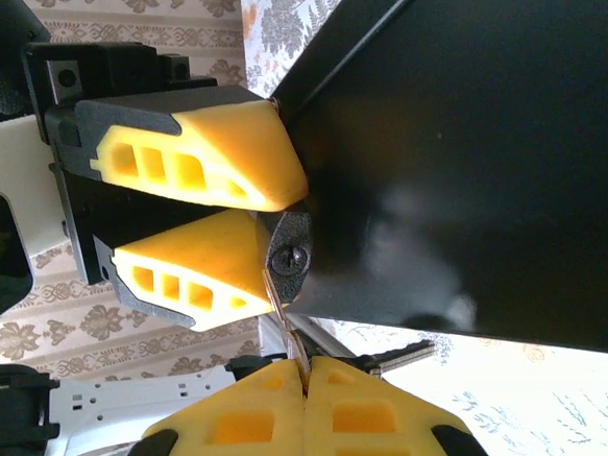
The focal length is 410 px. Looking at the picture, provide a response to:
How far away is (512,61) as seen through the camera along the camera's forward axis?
0.214 ft

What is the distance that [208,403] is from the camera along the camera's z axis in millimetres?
72

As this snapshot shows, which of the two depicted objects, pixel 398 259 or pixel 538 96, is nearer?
pixel 538 96

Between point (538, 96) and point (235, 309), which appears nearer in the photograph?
point (538, 96)

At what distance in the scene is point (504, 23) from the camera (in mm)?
65

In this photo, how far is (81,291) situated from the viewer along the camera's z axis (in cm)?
71.2

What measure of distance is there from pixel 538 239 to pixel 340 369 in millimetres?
44

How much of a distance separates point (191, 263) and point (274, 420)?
0.076 metres

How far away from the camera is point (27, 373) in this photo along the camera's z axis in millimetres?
379

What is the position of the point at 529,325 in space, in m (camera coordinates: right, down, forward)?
(0.042, 0.018, 0.076)

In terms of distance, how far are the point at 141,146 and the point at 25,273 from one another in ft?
0.217

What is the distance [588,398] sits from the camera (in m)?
0.242

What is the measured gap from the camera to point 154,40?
27.50 inches

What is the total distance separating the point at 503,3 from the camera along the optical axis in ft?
0.211

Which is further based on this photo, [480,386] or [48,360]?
[48,360]

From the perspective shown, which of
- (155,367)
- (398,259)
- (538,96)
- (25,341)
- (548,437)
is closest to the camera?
(538,96)

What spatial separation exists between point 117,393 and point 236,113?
39.1 cm

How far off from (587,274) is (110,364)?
83.6 cm

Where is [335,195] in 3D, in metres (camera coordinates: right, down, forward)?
(0.009, -0.010, 0.124)

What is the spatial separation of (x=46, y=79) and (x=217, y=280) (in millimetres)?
91

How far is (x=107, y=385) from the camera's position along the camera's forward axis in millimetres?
410

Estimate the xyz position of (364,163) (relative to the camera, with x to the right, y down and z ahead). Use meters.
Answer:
(0.016, -0.017, 0.108)

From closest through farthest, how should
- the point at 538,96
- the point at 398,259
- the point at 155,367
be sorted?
1. the point at 538,96
2. the point at 398,259
3. the point at 155,367
